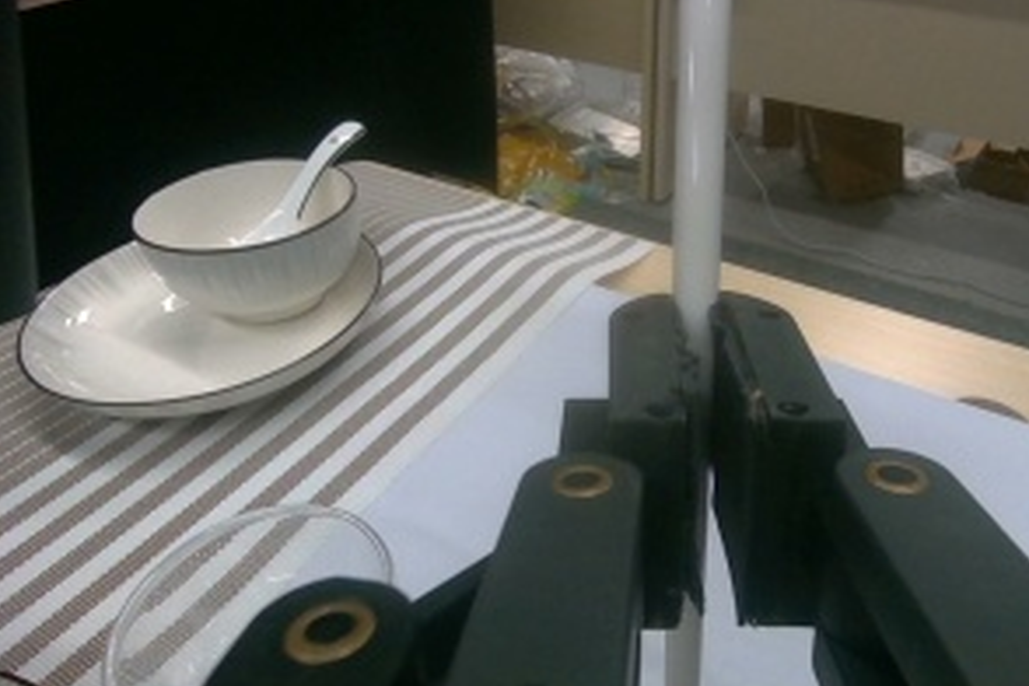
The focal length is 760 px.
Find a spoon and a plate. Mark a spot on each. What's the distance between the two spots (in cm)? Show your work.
Spoon: at (327, 155), depth ~ 45.3 cm
Plate: at (134, 355), depth ~ 41.5 cm
Gap in the image plane ~ 14.8 cm
Depth gap = 45.3 - 41.5 = 3.8 cm
Straight-line distance = sqrt(gap in the image plane**2 + depth gap**2) = sqrt(14.8**2 + 3.8**2) = 15.3 cm
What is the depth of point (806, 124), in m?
2.02
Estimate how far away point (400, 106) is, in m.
1.40
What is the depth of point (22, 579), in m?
0.31
